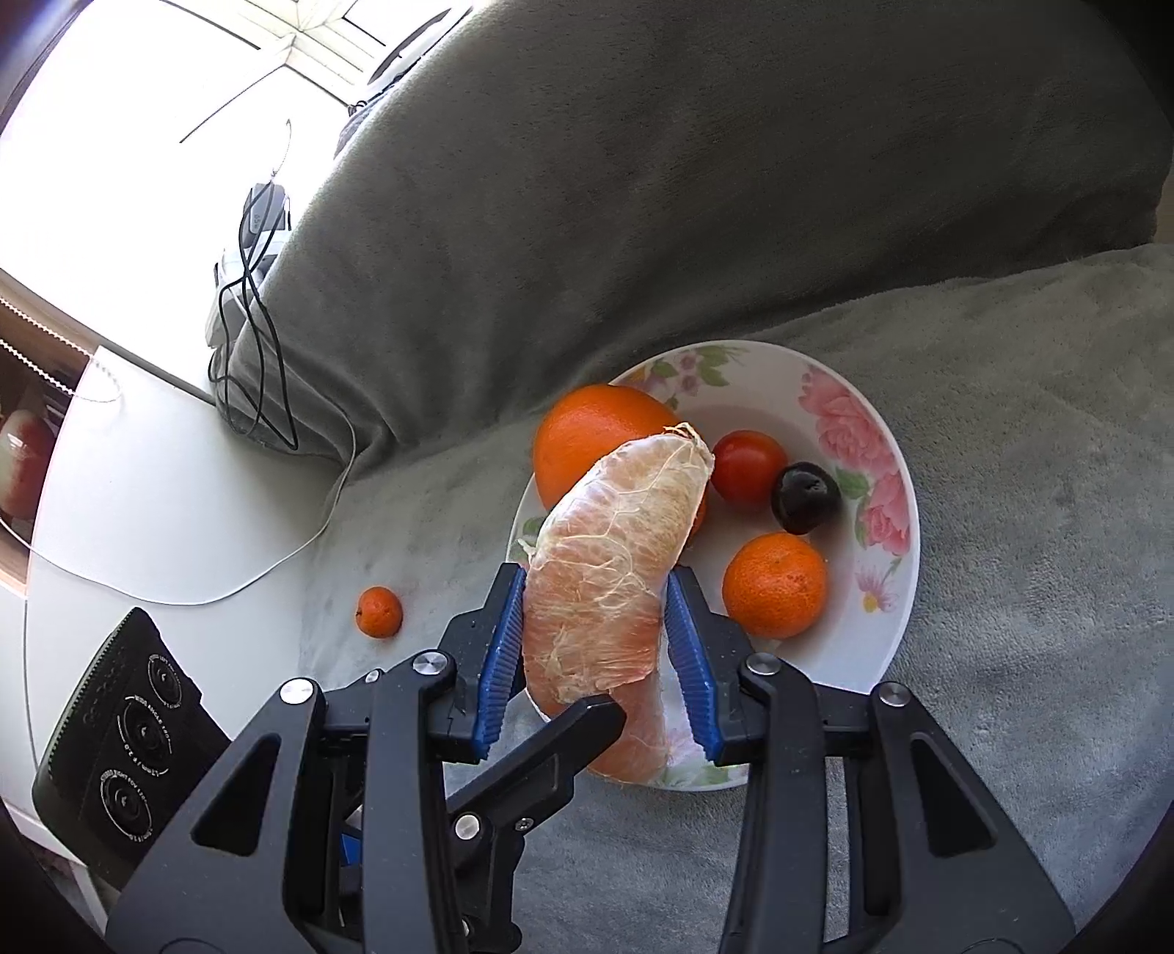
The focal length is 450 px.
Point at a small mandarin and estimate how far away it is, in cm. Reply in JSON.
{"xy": [380, 611], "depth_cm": 30.4}
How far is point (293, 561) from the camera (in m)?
0.469
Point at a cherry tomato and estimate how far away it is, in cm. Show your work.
Location: (749, 467)
Edge pixels: (728, 503), (760, 432)
Apparent size = sqrt((760 - 728)^2 + (503 - 432)^2) = 78 px
Real size: about 2.9 cm
Distance = focal length * real size / apparent size = 450 * 2.9 / 78 = 16.7 cm
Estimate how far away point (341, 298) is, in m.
0.242
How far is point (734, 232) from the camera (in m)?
0.180
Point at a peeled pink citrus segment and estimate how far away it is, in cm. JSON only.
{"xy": [595, 588], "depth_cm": 11.6}
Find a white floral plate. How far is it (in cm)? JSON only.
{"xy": [903, 514], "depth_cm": 11.4}
